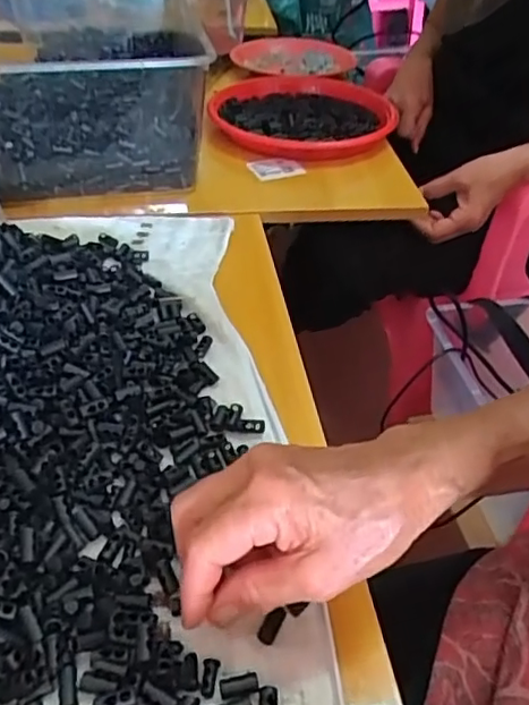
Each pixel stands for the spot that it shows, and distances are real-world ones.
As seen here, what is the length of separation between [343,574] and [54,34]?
986 millimetres

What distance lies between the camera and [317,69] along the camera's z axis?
100.7 centimetres

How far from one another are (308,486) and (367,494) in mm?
28

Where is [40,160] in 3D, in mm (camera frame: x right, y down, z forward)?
(-220, -189, 655)

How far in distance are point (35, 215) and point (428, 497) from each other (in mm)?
499

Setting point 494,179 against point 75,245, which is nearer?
point 75,245

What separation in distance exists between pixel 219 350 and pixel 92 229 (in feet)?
0.681

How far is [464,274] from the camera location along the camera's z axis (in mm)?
830

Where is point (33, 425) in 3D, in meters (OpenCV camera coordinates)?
(-0.143, 0.045, 0.420)

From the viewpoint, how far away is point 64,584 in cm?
35.7

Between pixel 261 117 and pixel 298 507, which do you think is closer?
pixel 298 507

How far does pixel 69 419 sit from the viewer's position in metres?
0.428

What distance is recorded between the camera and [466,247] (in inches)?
31.18

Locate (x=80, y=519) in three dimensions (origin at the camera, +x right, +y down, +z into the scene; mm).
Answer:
(-105, 95, 389)

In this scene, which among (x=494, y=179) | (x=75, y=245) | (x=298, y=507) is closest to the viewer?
(x=298, y=507)

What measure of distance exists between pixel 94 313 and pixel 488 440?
31.0 centimetres

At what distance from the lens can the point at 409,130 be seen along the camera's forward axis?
3.038 ft

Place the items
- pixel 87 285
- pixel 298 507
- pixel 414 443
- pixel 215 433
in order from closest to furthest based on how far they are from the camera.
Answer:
pixel 298 507 < pixel 414 443 < pixel 215 433 < pixel 87 285

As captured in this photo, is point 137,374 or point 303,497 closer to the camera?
point 303,497

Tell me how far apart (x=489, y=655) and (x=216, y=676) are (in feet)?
0.591

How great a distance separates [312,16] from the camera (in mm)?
1739

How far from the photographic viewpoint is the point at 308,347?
3.221ft

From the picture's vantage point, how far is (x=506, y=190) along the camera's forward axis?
0.727m
